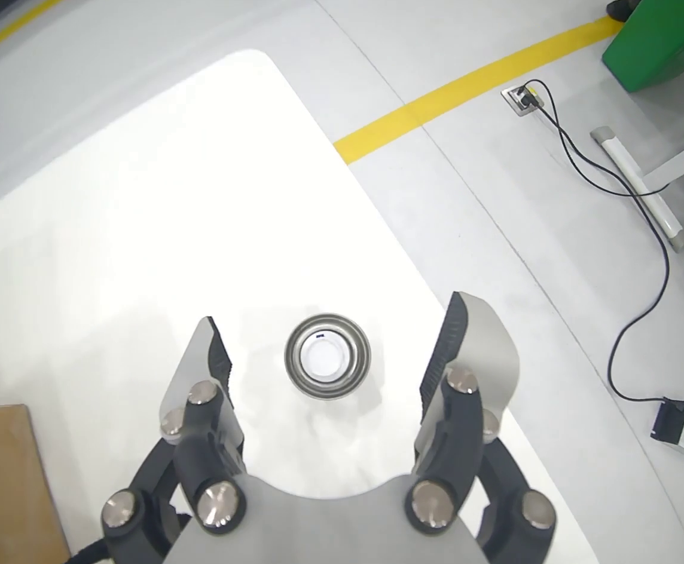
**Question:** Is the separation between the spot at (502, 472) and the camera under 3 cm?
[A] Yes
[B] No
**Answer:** B

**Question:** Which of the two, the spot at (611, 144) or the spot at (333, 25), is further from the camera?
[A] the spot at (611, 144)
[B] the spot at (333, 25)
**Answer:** B

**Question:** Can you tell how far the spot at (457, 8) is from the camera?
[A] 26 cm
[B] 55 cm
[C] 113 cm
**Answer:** C

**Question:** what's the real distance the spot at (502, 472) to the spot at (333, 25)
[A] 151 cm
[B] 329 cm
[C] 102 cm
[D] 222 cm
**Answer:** A

